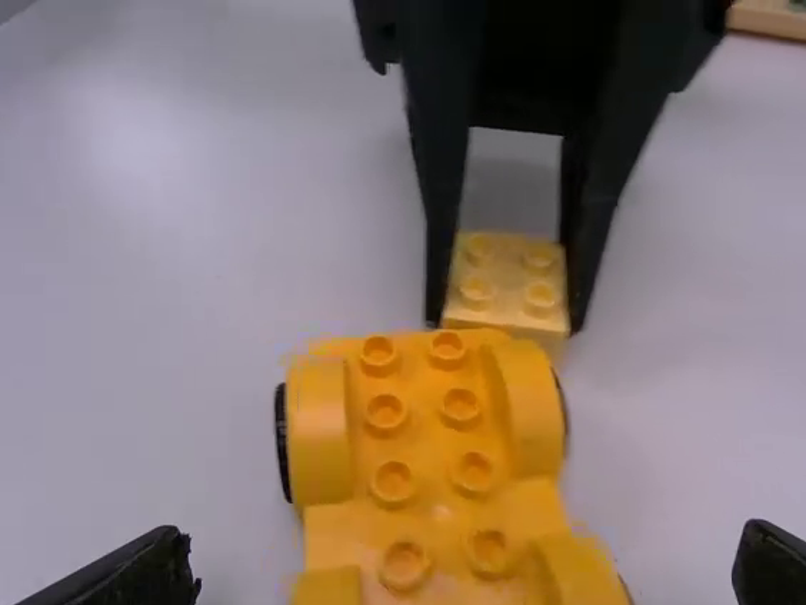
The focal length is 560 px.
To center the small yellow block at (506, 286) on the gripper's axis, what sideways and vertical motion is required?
right: 12 millimetres and up: 22 millimetres

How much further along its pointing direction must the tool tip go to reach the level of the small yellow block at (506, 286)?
approximately 72 millimetres

